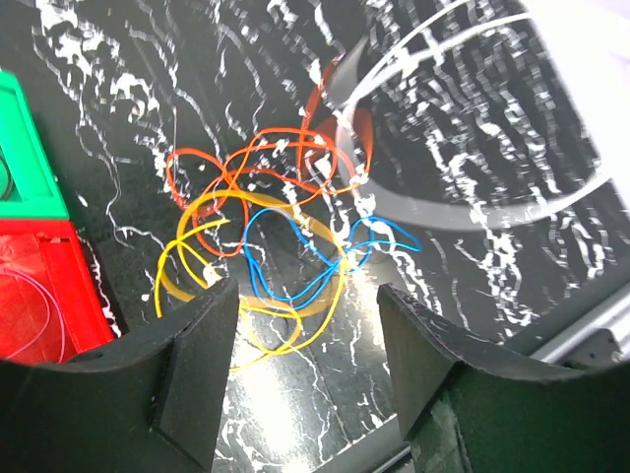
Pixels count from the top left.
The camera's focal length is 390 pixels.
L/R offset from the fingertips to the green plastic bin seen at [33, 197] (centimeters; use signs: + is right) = -19.6
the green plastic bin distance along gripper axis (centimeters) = 11.1
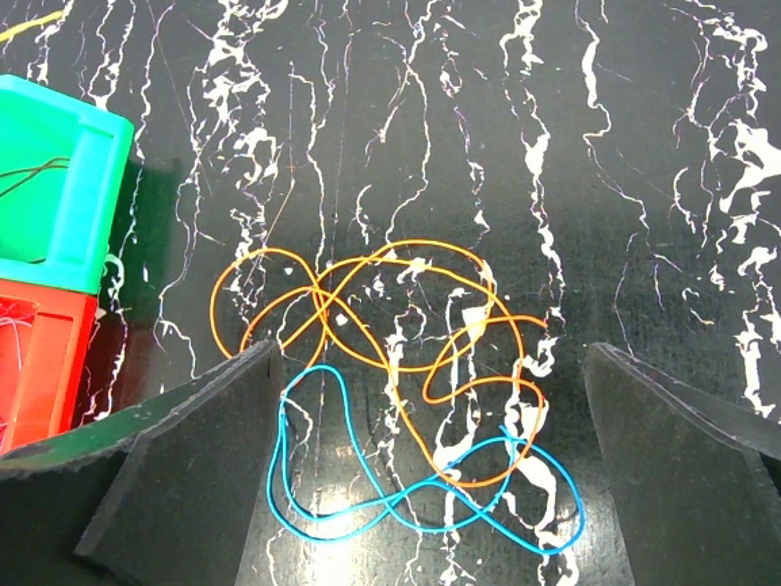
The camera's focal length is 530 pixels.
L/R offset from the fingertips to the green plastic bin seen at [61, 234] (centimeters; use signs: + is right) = -22.4
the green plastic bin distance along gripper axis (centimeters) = 14.6
